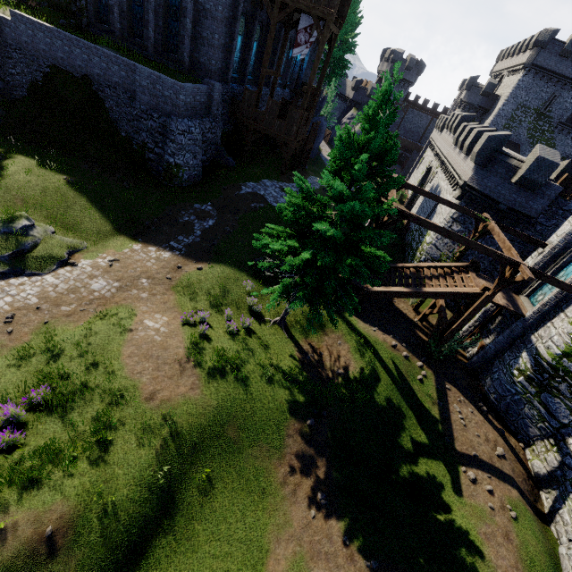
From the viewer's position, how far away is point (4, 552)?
6332 mm

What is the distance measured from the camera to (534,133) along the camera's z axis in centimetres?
4228

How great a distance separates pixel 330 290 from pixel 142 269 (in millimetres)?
11060

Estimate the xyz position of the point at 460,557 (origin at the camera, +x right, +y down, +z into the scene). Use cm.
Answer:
(601, 934, 984)

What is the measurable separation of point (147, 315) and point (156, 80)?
614 inches

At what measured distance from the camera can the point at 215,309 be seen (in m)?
14.7

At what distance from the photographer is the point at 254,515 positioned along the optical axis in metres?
9.29

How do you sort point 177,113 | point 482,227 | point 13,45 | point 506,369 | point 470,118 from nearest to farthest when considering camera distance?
point 506,369 → point 482,227 → point 177,113 → point 13,45 → point 470,118

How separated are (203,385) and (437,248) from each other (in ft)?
69.3

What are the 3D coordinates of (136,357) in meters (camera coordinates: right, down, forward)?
(-5.83, 2.80, 11.13)

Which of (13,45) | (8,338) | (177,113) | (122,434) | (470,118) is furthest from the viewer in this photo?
(470,118)

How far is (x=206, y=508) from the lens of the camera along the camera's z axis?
901cm

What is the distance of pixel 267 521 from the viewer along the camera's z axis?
9266 millimetres

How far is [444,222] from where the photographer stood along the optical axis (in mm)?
22891

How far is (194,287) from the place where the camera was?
15.6m

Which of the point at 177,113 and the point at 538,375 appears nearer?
the point at 538,375

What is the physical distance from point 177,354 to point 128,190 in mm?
13330

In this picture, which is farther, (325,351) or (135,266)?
(135,266)

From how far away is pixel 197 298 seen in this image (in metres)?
15.1

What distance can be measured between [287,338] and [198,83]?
1913 cm

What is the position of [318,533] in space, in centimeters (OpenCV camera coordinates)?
(106, 806, 933)

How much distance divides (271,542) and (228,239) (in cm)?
1456

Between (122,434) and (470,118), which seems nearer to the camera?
(122,434)
